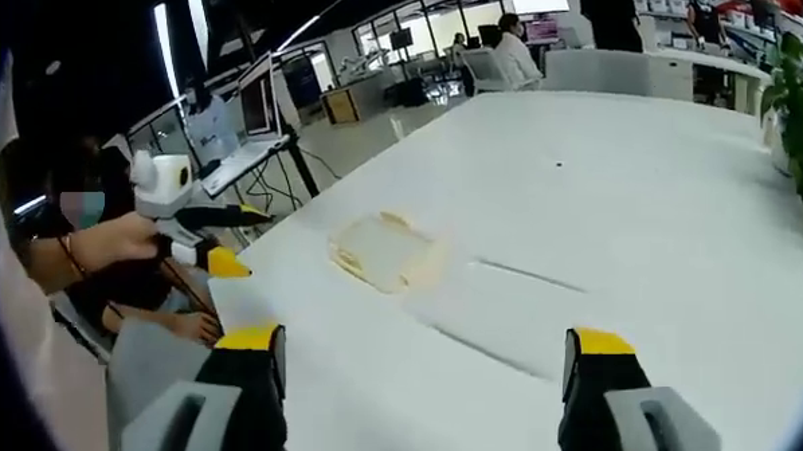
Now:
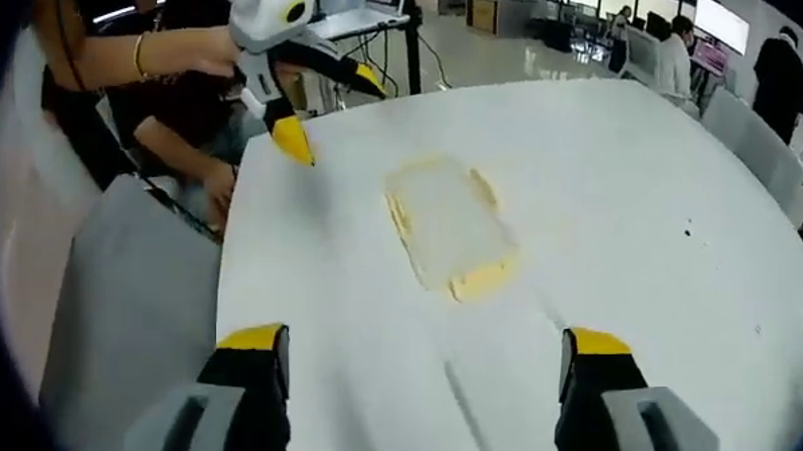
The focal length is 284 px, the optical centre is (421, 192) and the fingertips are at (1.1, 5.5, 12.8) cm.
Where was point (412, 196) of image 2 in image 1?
[353, 247]
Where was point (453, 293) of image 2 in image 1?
[407, 284]
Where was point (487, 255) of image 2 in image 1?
[417, 254]
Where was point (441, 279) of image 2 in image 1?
[395, 281]
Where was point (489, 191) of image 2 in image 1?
[399, 219]
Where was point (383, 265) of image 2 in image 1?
[353, 296]
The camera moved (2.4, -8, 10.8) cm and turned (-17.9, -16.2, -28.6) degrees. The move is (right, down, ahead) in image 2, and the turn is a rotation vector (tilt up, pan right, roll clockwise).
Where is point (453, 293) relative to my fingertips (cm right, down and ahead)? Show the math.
Same point in image 1: (407, 284)
Lens distortion: small
With the camera's turn undone = (407, 284) rotated by (17.9, 16.2, 28.6) degrees = (465, 198)
Shift in y = 198 - 293 = -95 px
Pixels from centre = 198 - 192 = 6 px
Depth = (focal length × move down - pixels from centre × move ahead) / shift = (284 × (-8) - 6 × 10.8) / (-95) = (-2272 - 64.8) / (-95) = -2336.8 / (-95) = 24.6 cm
Right of the camera ≈ 2.9 cm
Down from the camera ≈ 9.1 cm
Offset = (right, down, depth) - fingertips = (2.9, 9.1, 24.6) - (1.1, 5.5, 12.8) = (1.8, 3.6, 11.8) cm
Would the fingertips close on that exact spot? no
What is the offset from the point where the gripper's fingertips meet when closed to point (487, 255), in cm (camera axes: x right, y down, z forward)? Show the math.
Same point in image 1: (417, 254)
Lens distortion: small
With the camera's turn undone = (417, 254) rotated by (17.9, 16.2, 28.6) degrees = (488, 178)
Shift in y = 178 - 255 = -77 px
Pixels from centre = 178 - 192 = -14 px
Depth = (focal length × move down - pixels from centre × move ahead) / shift = (284 × (-8) - (-14) × 10.8) / (-77) = (-2272 - (-151.2)) / (-77) = -2120.8 / (-77) = 27.5 cm
Right of the camera ≈ 6.6 cm
Down from the camera ≈ 6.3 cm
Offset = (right, down, depth) - fingertips = (6.6, 6.3, 27.5) - (1.1, 5.5, 12.8) = (5.5, 0.8, 14.7) cm
Would the fingertips close on that exact spot? no
